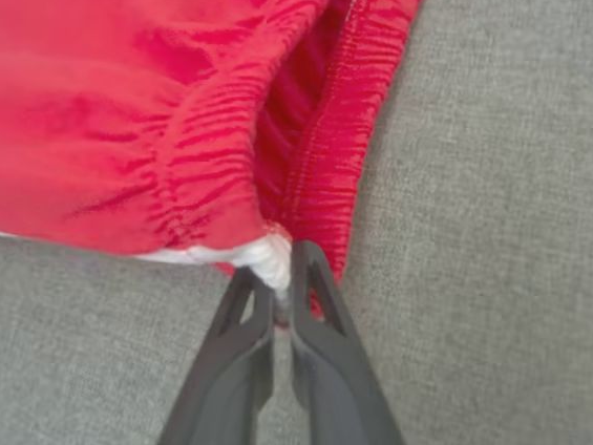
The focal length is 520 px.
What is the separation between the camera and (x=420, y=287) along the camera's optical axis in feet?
0.395

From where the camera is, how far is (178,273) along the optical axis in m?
0.136

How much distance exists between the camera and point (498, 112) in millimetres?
128

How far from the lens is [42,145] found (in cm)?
13.9

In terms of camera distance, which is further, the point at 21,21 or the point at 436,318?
the point at 21,21

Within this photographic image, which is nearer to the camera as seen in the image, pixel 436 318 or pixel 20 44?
pixel 436 318

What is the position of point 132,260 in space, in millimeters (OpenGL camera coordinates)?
(-45, -10, -141)

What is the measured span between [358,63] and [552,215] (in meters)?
0.062

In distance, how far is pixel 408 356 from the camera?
0.117 metres

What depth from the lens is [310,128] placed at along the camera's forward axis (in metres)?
0.132

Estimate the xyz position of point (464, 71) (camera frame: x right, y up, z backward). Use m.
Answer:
(0.044, 0.040, -0.134)

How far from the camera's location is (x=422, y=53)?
139mm

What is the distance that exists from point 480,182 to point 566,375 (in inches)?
1.82

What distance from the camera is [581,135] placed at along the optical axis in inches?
4.77

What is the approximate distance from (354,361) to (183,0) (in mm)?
118

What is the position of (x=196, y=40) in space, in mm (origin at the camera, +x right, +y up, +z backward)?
(-27, 49, -137)

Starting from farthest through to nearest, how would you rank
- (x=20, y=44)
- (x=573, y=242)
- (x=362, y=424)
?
(x=20, y=44)
(x=573, y=242)
(x=362, y=424)

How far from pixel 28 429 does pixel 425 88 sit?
0.467 ft

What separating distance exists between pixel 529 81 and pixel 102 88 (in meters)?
0.113

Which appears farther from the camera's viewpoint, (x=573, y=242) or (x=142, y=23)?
(x=142, y=23)

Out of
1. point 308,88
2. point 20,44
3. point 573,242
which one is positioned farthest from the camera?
point 20,44

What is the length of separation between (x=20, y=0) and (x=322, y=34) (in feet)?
0.352

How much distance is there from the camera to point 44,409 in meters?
0.141
